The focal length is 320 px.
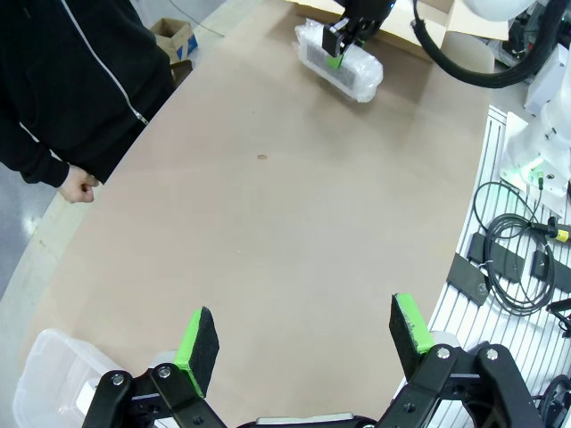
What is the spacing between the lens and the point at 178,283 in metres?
0.47

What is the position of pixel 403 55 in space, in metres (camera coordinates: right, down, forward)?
(0.260, -0.353, 0.611)

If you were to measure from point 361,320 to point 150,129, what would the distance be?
1.642 feet

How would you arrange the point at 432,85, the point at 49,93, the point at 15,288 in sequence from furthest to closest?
the point at 15,288 > the point at 432,85 > the point at 49,93

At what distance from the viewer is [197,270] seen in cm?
47.6

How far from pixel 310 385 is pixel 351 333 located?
3.76 inches

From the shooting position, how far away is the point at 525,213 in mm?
633

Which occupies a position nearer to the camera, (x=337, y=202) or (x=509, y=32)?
(x=337, y=202)

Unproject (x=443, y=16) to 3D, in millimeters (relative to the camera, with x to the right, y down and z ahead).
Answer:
(421, -531, 663)

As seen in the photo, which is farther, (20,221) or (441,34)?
(20,221)

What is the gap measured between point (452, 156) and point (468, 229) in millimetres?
198

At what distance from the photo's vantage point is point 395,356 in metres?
0.42

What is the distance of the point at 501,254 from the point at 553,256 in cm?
18.2

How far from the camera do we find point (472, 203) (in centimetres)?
65.2

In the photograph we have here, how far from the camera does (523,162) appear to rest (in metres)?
0.63

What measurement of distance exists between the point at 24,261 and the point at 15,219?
294 mm

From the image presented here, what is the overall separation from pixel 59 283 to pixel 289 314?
41.0 cm

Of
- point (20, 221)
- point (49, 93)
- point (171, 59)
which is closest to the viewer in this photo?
point (49, 93)

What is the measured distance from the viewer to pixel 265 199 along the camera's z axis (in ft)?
1.68

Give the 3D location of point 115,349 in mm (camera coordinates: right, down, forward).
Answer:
(-268, 209, 436)

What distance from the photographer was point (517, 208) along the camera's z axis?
0.64 m

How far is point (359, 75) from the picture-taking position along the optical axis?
480mm
